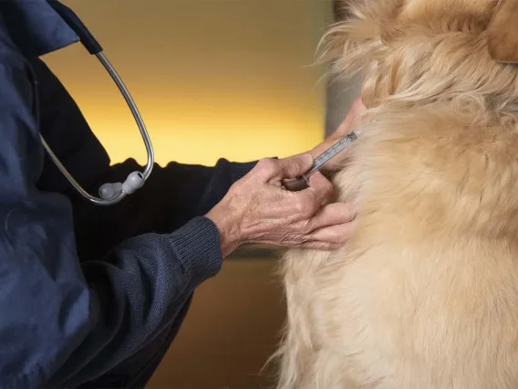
Please work out how wide the syringe at <321, 162> is.
[A] 4.2 cm
[B] 1.0 cm
[C] 2.1 cm
[B]
From the camera, how far is the syringe at <321, 162>?
[A] 48.5 cm
[B] 167.6 cm
[C] 311.6 cm
[D] 90.2 cm
[D]
